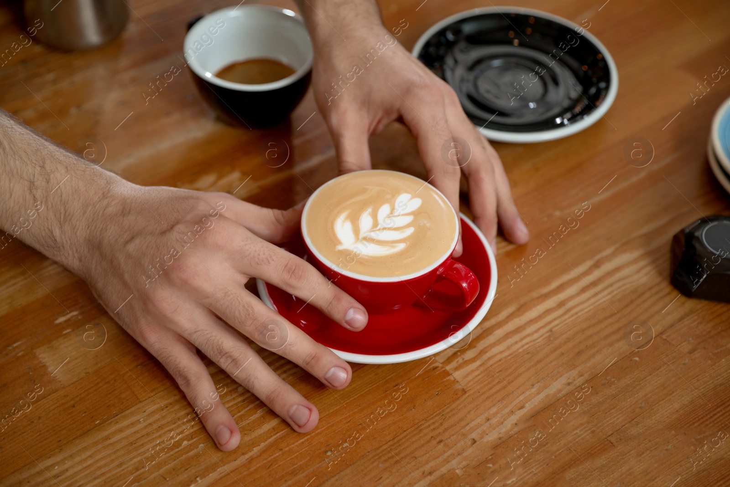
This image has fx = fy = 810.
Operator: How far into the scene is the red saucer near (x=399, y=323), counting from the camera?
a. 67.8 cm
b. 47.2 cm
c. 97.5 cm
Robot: b
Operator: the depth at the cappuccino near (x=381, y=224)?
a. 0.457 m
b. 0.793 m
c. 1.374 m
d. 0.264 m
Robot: a
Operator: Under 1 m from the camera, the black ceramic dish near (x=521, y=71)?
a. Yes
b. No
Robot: a
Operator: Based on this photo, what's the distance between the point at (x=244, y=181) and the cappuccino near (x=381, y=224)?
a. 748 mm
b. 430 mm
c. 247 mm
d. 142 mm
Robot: d
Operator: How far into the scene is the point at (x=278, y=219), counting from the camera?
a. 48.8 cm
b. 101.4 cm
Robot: a
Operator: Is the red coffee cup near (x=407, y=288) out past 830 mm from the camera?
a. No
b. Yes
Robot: a
